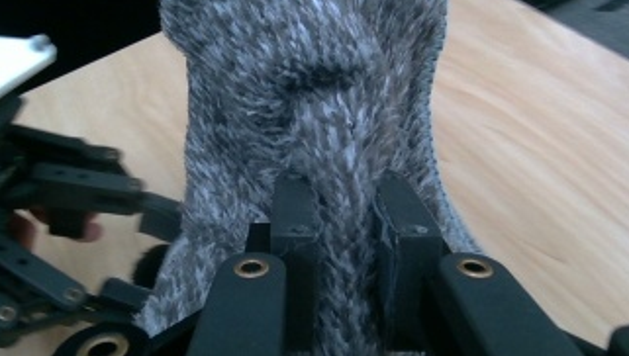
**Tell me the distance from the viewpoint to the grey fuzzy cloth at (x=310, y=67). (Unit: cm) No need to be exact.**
9 cm

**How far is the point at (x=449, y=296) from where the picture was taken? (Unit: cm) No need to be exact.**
7 cm

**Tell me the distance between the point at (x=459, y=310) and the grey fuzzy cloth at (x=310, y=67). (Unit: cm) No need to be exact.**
6 cm

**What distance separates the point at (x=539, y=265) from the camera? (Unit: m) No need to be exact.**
0.26 m

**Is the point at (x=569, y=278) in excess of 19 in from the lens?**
no

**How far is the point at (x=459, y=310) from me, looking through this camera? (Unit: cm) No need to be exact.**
6 cm

